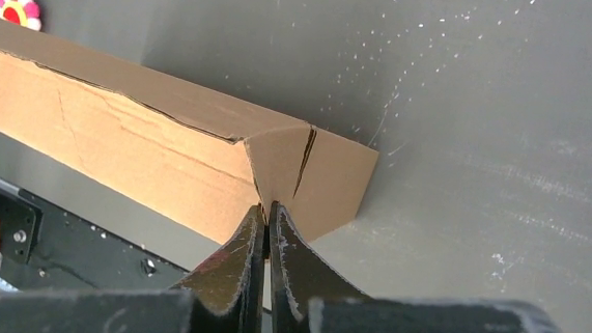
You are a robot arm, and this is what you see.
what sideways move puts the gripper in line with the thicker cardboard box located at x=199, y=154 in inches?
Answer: left: 1.2 inches
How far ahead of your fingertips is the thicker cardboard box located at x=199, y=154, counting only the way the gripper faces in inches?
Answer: 1.3 inches
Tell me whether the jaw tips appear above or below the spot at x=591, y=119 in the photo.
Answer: below
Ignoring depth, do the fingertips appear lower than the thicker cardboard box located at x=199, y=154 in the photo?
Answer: yes
